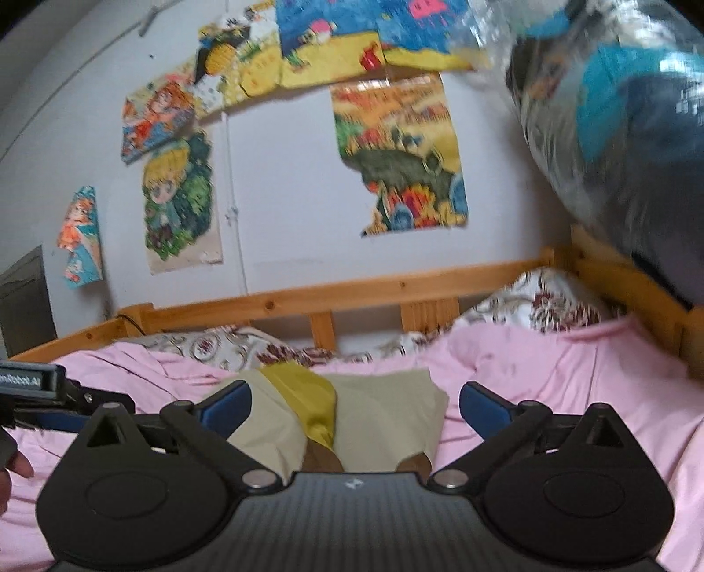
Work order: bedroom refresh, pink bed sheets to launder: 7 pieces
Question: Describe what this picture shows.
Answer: A black gripper faces a bed with a wooden frame, pink bedding and a beige and mustard-yellow cloth item on it, with colourful pictures hung on the white wall behind.

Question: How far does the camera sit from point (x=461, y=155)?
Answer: The camera is separated from point (x=461, y=155) by 64.5 cm.

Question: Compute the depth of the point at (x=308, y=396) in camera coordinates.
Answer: The camera is separated from the point at (x=308, y=396) by 37.6 cm.

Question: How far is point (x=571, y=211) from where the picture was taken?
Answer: The range from the camera to point (x=571, y=211) is 43.8 cm.

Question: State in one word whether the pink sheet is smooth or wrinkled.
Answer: Wrinkled

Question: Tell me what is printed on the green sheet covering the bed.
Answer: The sheet covering the bed is pink, not green, and no print is plain to see on it.

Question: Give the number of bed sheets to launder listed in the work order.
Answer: 7 pieces

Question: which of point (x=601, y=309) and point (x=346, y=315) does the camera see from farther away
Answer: Depth comparison of point (x=601, y=309) and point (x=346, y=315): the farther is point (x=346, y=315).

